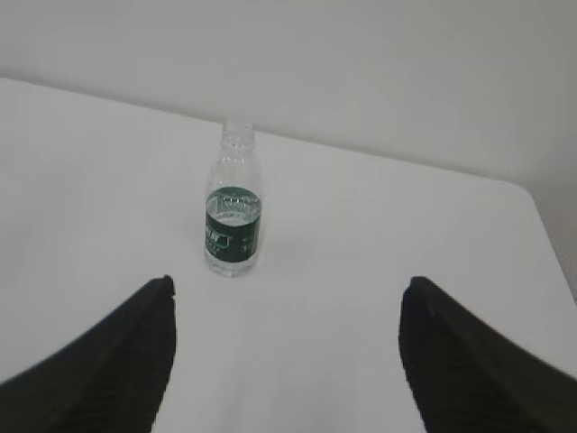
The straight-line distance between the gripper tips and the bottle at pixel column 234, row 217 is 12.6 inches.
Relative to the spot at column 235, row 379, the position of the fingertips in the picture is higher.
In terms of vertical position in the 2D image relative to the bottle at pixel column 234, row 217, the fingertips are further down.
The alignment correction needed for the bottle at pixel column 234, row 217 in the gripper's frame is 1.8 inches left and 4.8 inches down.
